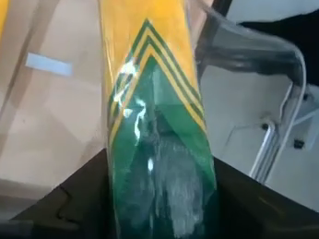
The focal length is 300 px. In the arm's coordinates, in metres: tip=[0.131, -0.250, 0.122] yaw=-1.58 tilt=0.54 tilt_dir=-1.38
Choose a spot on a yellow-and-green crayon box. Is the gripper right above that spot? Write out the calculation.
Yellow-and-green crayon box: at (152, 142)
Spot straight below the gripper: (49, 96)
Offset right in the picture ≈ -0.020 m (as if seen from straight overhead; perspective puts the point's pixel right of the landing spot)
Offset up in the picture ≈ 0.019 m (as if seen from straight overhead; perspective puts the point's pixel below the landing spot)
Picture right, in the arm's axes = (cos(yaw), sin(yaw)) = (cos(-1.58), sin(-1.58)) = (-0.009, -1.000)
Picture up, in the arm's axes = (-sin(yaw), cos(yaw)) = (1.000, -0.009)
Move = offset right × picture right + offset up × picture up = -0.020 × (-0.009, -1.000) + 0.019 × (1.000, -0.009) = (0.019, 0.020) m
Target = tip + move = (0.131, -0.250) + (0.019, 0.020) = (0.150, -0.230) m
Length of the move = √(0.019² + 0.020²) = 0.028 m
Lined up (within 0.02 m)? 0.028 ≥ 0.02, so no
